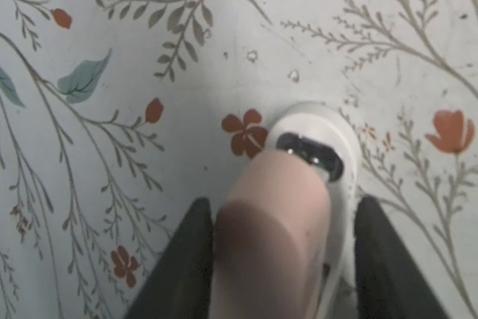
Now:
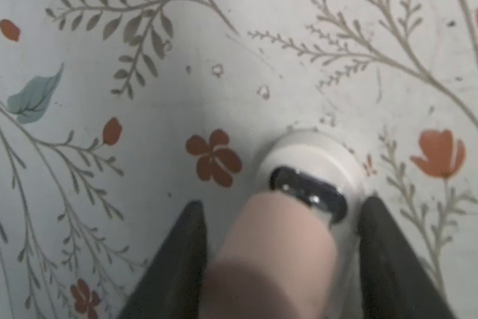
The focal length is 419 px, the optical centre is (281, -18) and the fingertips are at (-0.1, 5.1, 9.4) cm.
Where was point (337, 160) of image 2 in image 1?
[337, 127]
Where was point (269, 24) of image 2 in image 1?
[300, 15]
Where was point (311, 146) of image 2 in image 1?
[315, 115]
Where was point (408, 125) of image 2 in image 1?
[424, 106]
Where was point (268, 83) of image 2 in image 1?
[298, 68]
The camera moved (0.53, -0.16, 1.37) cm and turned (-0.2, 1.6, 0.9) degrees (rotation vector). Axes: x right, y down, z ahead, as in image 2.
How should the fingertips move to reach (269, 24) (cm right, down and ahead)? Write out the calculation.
Match in image 1: (300, 15)
Lens distortion: small
With the camera's turn undone = (300, 15) rotated by (0.2, -1.6, -0.9) degrees = (289, 13)
Shift in x = 289 - 269 = 20 px
Pixels from centre = 289 - 281 = 8 px
Depth = (focal length * move right - pixels from centre * move ahead) / shift = (419 * 0.53 - 8 * 1.37) / 20 = (222.07 - 10.96) / 20 = 211.11 / 20 = 10.6 cm
Right of the camera = (x - centre x) * depth / focal length = (269 - 281) * 10.6 / 419 = -0.3 cm
Down from the camera = (y - centre y) * depth / focal length = (24 - (-18)) * 10.6 / 419 = 1.1 cm
Offset = (right, down, depth) - fingertips = (-0.3, 1.1, 10.6) - (-0.1, 5.1, 9.4) = (-0.2, -4.0, 1.2) cm
Between the fingers? no
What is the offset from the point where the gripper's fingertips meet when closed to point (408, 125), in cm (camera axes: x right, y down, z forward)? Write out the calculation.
Match in image 1: (424, 106)
Lens distortion: small
With the camera's turn undone = (424, 106) rotated by (0.2, -1.6, -0.9) degrees = (413, 101)
Shift in y = 101 - 125 = -24 px
Pixels from centre = 101 - (-18) = 119 px
Depth = (focal length * move down - pixels from centre * move ahead) / shift = (419 * (-0.16) - 119 * 1.37) / (-24) = (-67.04 - 163.03) / (-24) = -230.07 / (-24) = 9.6 cm
Right of the camera: about 2.9 cm
Down from the camera: about 3.0 cm
Offset = (right, down, depth) - fingertips = (2.9, 3.0, 9.6) - (-0.1, 5.1, 9.4) = (3.0, -2.1, 0.2) cm
Between the fingers? maybe
